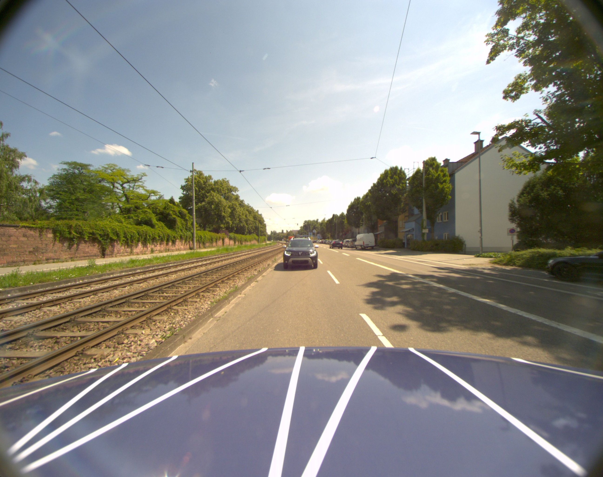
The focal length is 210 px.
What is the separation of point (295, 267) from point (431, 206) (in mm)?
26475

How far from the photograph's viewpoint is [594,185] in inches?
479

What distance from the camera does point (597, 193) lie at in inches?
527

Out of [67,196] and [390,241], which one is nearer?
[390,241]

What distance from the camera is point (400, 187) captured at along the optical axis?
3278 cm

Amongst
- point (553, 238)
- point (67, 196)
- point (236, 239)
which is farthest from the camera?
point (67, 196)

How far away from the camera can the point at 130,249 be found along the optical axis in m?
17.8

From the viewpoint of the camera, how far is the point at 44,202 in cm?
2688

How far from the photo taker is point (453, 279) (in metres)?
8.43

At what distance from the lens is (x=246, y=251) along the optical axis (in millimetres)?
30714

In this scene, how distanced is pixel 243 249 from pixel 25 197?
22584 millimetres

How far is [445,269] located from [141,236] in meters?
23.2

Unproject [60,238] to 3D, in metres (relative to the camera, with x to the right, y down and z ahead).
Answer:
(-14.38, -0.12, 12.57)

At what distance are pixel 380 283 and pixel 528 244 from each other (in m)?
15.2

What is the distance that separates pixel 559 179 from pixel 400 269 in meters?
12.5

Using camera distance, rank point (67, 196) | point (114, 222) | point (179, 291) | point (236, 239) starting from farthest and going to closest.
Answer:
point (67, 196)
point (236, 239)
point (114, 222)
point (179, 291)

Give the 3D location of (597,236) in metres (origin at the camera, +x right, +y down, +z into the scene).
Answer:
(17.37, -0.24, 12.46)

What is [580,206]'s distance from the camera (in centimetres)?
1256

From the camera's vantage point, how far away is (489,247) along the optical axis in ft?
81.2

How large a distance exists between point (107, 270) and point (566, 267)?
18.8 m

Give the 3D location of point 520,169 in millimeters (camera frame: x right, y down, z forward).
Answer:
(12316, -4006, 11963)

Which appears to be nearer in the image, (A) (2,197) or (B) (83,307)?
(B) (83,307)

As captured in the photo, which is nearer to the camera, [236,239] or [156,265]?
[156,265]
